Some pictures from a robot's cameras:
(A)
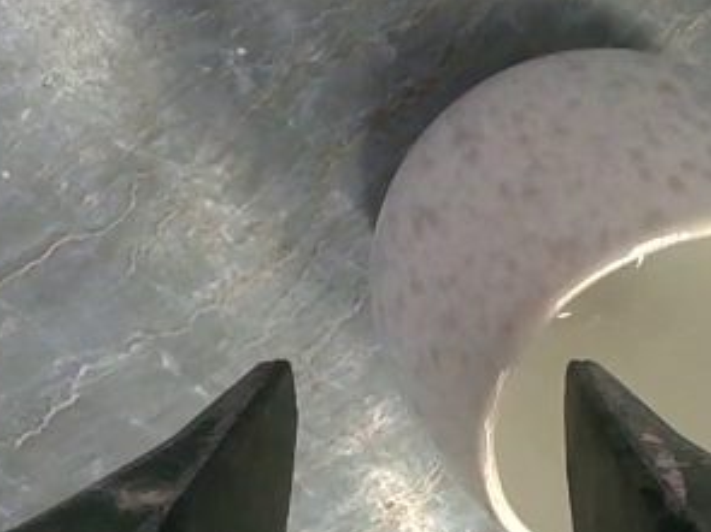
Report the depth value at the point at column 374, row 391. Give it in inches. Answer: 9.9 in
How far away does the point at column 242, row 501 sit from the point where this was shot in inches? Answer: 4.3 in
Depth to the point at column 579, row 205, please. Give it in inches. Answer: 5.8 in
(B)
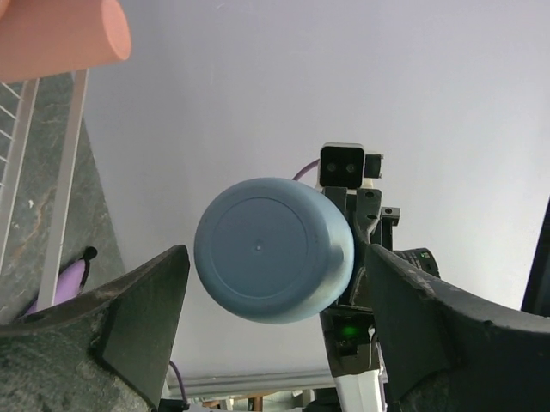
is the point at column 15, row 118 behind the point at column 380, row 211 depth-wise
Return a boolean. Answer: true
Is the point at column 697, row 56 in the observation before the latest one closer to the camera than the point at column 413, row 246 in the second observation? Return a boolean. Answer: true
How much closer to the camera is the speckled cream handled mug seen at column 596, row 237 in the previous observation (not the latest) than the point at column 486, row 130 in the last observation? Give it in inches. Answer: 20.6 in
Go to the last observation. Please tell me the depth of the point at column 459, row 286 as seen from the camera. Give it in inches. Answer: 31.8 in
